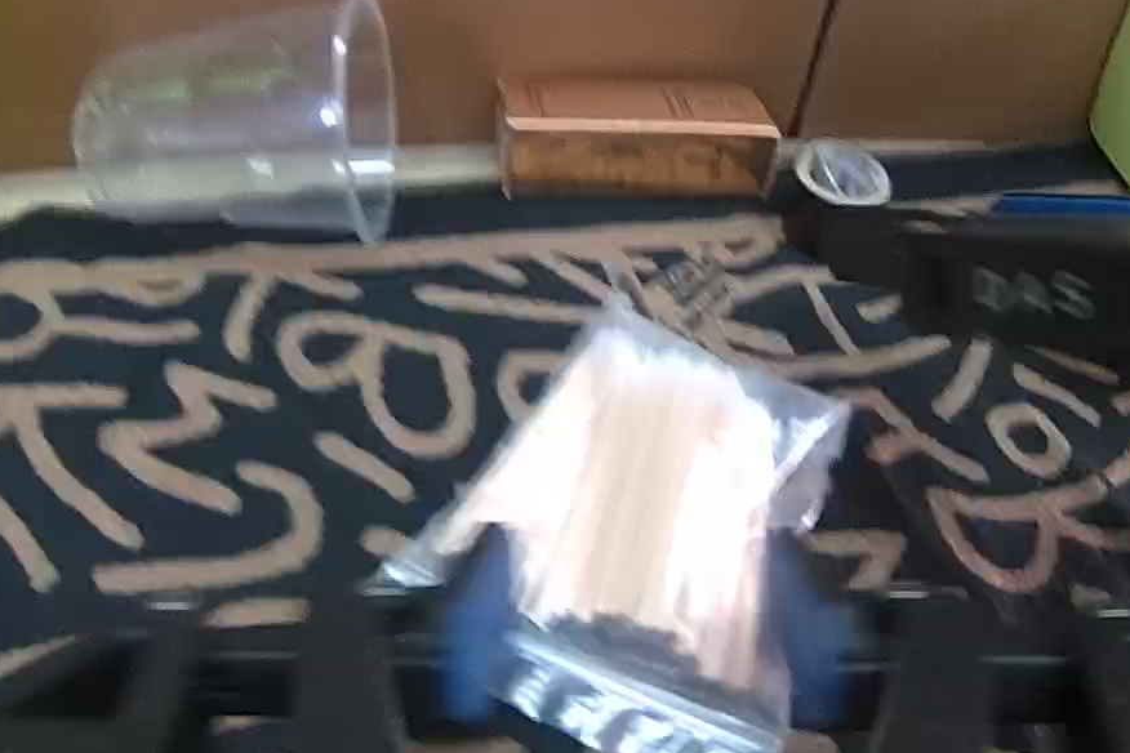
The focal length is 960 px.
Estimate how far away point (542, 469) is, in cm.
14.9
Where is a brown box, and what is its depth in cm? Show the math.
Location: (564, 138)
Endpoints: (498, 137), (779, 137)
Size in the image = 779 - 498 = 281 px
Actual size ≈ 8.3 cm
Depth = focal length · actual size / size in the image = 960 · 8.3 / 281 = 28.4 cm
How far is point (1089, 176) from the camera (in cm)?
34.6
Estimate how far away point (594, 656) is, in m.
0.128
